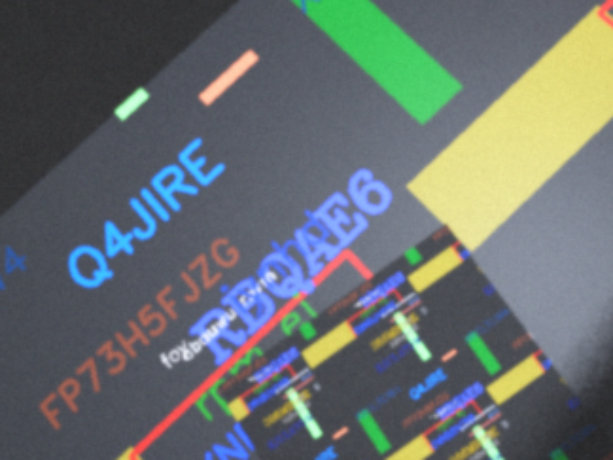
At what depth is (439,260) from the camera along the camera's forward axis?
373 millimetres

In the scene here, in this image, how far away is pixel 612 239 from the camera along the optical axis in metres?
0.385

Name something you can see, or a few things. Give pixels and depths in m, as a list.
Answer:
- book (430, 421): 0.361 m

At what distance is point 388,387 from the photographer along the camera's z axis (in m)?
0.367

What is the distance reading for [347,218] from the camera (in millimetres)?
413

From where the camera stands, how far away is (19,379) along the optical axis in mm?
432

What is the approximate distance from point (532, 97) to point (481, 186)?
5.7 cm

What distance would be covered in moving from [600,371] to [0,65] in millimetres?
1316

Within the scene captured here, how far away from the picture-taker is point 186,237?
16.88 inches

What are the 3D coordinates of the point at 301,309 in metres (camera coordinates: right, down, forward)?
(-0.002, 0.042, 0.409)

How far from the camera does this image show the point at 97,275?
43.5 centimetres

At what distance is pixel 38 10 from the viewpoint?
1.424 meters

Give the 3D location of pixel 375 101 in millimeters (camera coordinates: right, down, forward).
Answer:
(39, -73, 422)

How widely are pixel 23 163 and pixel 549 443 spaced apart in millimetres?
1210
